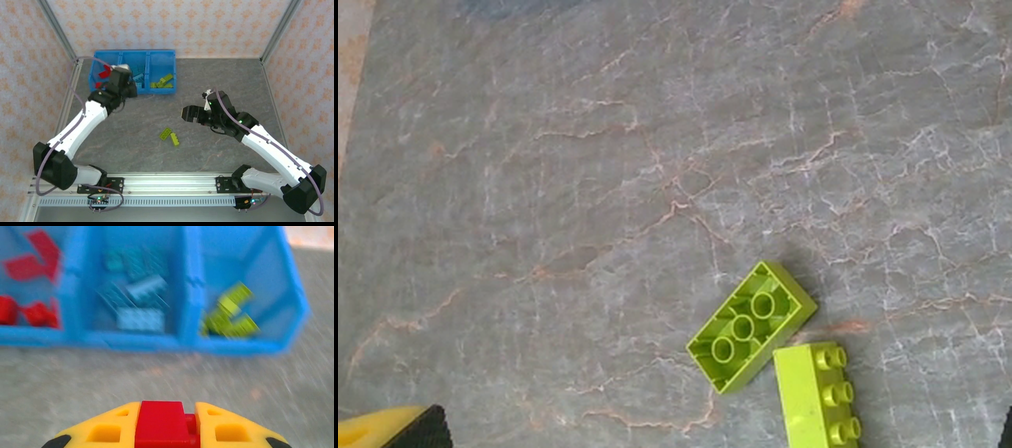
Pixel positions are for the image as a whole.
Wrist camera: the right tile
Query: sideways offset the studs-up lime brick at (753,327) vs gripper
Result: 15 millimeters to the right
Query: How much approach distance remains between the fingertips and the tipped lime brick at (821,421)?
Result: 127 millimeters
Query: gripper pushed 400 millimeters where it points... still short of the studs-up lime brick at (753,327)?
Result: no
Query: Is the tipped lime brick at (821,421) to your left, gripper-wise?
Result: no
